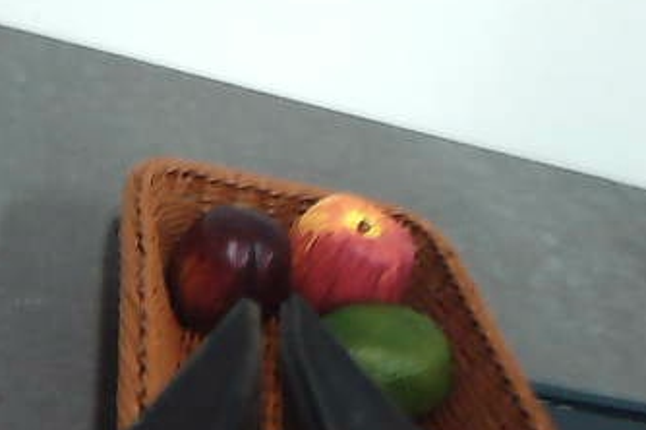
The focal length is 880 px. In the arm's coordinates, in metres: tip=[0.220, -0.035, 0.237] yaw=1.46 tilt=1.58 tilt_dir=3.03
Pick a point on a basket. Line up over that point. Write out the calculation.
Basket: pixel (146, 289)
Spot straight below the gripper: below the image
Gap right in the image ~ -0.014 m
Gap up in the image ~ 0.231 m
Image right, in the arm's axes = (cos(yaw), sin(yaw)) = (cos(1.46), sin(1.46)) = (0.111, 0.994)
Image up, in the arm's axes = (-sin(yaw), cos(yaw)) = (-0.994, 0.111)
Move = gap right * image right + gap up * image up = -0.014 * (0.111, 0.994) + 0.231 * (-0.994, 0.111) = (-0.231, 0.012) m
New position = tip + move = (0.220, -0.035) + (-0.231, 0.012) = (-0.011, -0.023) m
Distance to move = sqrt((-0.231)**2 + 0.012**2) = 0.231 m
Lined up before moving (within 0.02 m)? 0.231 >= 0.02, so no
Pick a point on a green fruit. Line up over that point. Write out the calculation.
Green fruit: pixel (393, 351)
Spot straight below the gripper: below the image
Gap right in the image ~ 0.106 m
Gap up in the image ~ 0.243 m
Image right, in the arm's axes = (cos(yaw), sin(yaw)) = (cos(1.46), sin(1.46)) = (0.111, 0.994)
Image up, in the arm's axes = (-sin(yaw), cos(yaw)) = (-0.994, 0.111)
Move = gap right * image right + gap up * image up = 0.106 * (0.111, 0.994) + 0.243 * (-0.994, 0.111) = (-0.230, 0.132) m
New position = tip + move = (0.220, -0.035) + (-0.230, 0.132) = (-0.010, 0.097) m
Distance to move = sqrt((-0.230)**2 + 0.132**2) = 0.265 m
Lined up before moving (within 0.02 m)? 0.265 >= 0.02, so no
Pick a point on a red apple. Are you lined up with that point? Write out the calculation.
Red apple: pixel (352, 250)
Spot straight below the gripper: below the image
Gap right in the image ~ 0.084 m
Gap up in the image ~ 0.293 m
Image right, in the arm's axes = (cos(yaw), sin(yaw)) = (cos(1.46), sin(1.46)) = (0.111, 0.994)
Image up, in the arm's axes = (-sin(yaw), cos(yaw)) = (-0.994, 0.111)
Move = gap right * image right + gap up * image up = 0.084 * (0.111, 0.994) + 0.293 * (-0.994, 0.111) = (-0.282, 0.116) m
New position = tip + move = (0.220, -0.035) + (-0.282, 0.116) = (-0.062, 0.081) m
Distance to move = sqrt((-0.282)**2 + 0.116**2) = 0.305 m
Lined up (within 0.02 m)? 0.305 >= 0.02, so no
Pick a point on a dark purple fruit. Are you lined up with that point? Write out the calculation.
Dark purple fruit: pixel (229, 258)
Spot straight below the gripper: below the image
Gap right in the image ~ 0.023 m
Gap up in the image ~ 0.276 m
Image right, in the arm's axes = (cos(yaw), sin(yaw)) = (cos(1.46), sin(1.46)) = (0.111, 0.994)
Image up, in the arm's axes = (-sin(yaw), cos(yaw)) = (-0.994, 0.111)
Move = gap right * image right + gap up * image up = 0.023 * (0.111, 0.994) + 0.276 * (-0.994, 0.111) = (-0.272, 0.053) m
New position = tip + move = (0.220, -0.035) + (-0.272, 0.053) = (-0.052, 0.018) m
Distance to move = sqrt((-0.272)**2 + 0.053**2) = 0.277 m
Lined up (within 0.02 m)? 0.277 >= 0.02, so no
